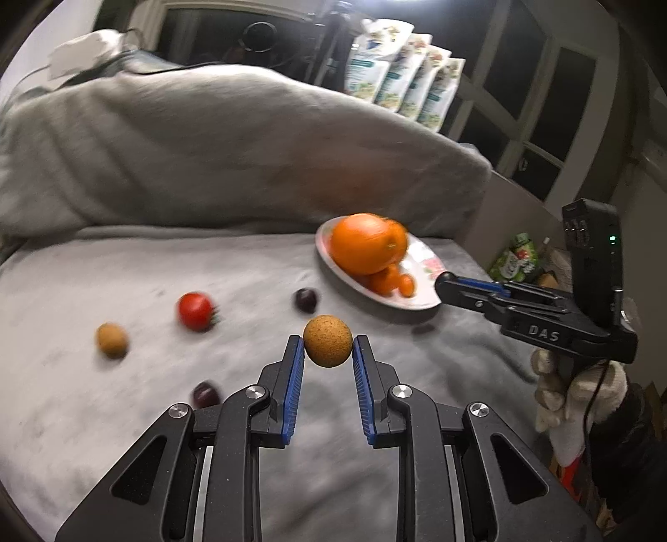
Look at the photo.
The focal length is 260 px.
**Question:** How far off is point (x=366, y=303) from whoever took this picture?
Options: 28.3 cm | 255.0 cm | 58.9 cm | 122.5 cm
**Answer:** 28.3 cm

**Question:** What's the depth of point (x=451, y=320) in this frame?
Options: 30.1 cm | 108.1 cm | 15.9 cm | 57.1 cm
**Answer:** 30.1 cm

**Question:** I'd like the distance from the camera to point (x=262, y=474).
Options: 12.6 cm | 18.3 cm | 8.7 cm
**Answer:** 12.6 cm

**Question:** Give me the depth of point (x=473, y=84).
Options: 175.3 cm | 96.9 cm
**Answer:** 96.9 cm

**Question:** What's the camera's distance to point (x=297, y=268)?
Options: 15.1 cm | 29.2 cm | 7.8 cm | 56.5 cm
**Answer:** 29.2 cm

